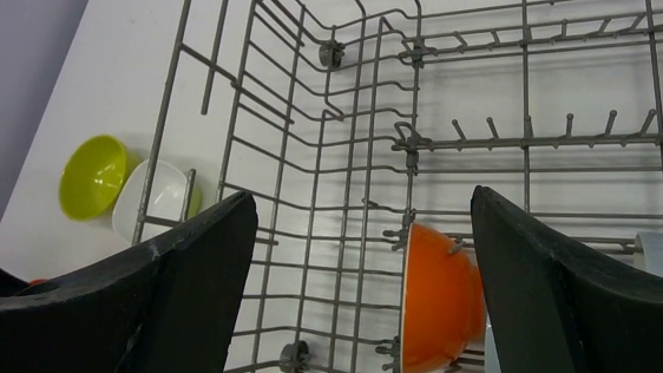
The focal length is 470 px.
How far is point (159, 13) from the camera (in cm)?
70.8
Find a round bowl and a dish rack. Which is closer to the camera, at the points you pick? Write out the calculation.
Round bowl: pixel (96, 174), depth ≈ 61.7 cm
Dish rack: pixel (533, 45), depth ≈ 46.9 cm
Compare the depths: 46.9 < 61.7
Closer: dish rack
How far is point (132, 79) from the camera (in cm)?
68.2
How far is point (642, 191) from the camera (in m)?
0.386
